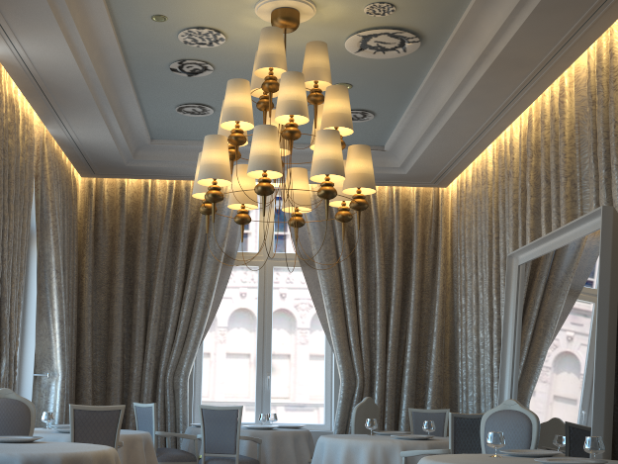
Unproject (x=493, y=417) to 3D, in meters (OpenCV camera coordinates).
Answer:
(1.45, 1.46, 6.94)

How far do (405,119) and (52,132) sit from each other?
3.93 meters

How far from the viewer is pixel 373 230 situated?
11.9 meters

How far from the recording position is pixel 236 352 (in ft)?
59.8

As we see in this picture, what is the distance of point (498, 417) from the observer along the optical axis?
6.90m

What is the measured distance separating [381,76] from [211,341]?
35.0 feet

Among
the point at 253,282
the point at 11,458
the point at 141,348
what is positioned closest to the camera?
the point at 11,458

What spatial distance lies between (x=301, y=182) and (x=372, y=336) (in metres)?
4.76

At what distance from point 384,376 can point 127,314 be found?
3.50m

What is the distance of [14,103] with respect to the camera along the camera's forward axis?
836cm

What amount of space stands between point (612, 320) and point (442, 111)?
3394 millimetres

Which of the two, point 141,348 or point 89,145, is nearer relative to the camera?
point 89,145

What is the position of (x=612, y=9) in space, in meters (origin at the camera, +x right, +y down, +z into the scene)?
(2.22, -1.63, 6.59)

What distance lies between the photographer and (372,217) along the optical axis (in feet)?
39.2

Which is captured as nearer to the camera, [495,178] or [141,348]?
[495,178]

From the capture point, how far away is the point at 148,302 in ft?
38.2

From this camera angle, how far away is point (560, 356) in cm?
718

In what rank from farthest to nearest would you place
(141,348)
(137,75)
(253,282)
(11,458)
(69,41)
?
1. (253,282)
2. (141,348)
3. (137,75)
4. (69,41)
5. (11,458)

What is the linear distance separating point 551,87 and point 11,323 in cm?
553

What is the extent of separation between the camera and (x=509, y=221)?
371 inches

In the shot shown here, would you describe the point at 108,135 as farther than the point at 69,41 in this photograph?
Yes

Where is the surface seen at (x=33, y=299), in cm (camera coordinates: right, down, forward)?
(-327, 80, 1021)

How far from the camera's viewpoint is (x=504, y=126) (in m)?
9.36
